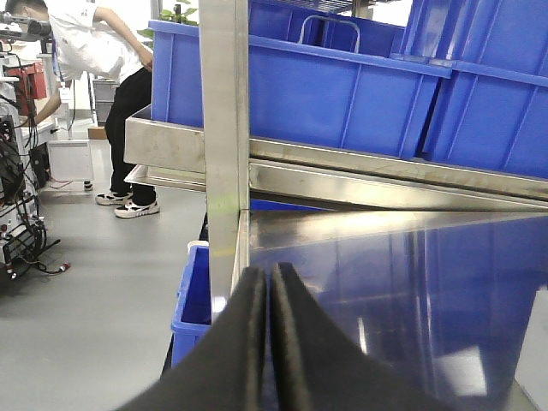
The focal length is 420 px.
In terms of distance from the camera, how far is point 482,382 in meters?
0.33

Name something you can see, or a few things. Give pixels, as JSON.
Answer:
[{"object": "person", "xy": [108, 53]}]

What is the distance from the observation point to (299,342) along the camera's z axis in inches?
3.13

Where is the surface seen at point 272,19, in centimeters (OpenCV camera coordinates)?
(2.0, -46.9, 118.6)

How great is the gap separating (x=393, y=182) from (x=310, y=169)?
0.13 meters

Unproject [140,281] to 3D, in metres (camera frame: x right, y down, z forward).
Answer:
(-0.555, 0.418, 1.893)

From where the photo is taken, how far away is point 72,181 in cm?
298.2

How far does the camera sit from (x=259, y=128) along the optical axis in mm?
687

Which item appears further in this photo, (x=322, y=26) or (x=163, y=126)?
(x=322, y=26)

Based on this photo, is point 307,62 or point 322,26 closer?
point 307,62

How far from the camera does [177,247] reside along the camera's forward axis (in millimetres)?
2187

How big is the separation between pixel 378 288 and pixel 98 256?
6.235 feet

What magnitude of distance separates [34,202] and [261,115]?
5.444ft

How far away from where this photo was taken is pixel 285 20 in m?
1.28

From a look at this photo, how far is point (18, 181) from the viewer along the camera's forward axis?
182.1 cm

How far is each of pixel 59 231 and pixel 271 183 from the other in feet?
6.72

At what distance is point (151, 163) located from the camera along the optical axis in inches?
26.08

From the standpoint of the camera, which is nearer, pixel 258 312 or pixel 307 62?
pixel 258 312
